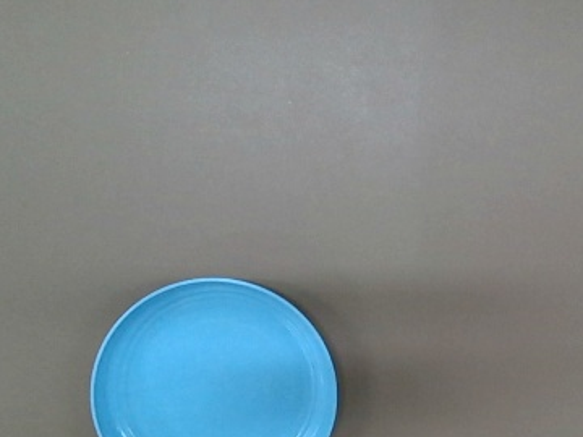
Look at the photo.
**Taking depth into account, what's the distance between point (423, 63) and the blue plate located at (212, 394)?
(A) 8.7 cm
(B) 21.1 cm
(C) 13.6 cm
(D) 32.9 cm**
(D) 32.9 cm

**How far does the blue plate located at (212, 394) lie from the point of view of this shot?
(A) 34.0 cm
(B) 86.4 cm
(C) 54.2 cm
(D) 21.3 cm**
(C) 54.2 cm

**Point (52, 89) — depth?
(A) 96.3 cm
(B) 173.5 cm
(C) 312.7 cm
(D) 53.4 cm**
(D) 53.4 cm

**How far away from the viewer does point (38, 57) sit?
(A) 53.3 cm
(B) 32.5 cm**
(A) 53.3 cm

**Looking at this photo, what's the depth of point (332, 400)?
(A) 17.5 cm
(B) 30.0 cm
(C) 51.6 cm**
(C) 51.6 cm

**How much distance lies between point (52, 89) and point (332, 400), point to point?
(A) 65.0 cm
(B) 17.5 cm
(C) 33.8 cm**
(C) 33.8 cm

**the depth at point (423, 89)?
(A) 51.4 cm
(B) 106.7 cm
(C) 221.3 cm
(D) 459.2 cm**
(A) 51.4 cm

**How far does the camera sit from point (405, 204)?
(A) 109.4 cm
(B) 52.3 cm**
(B) 52.3 cm

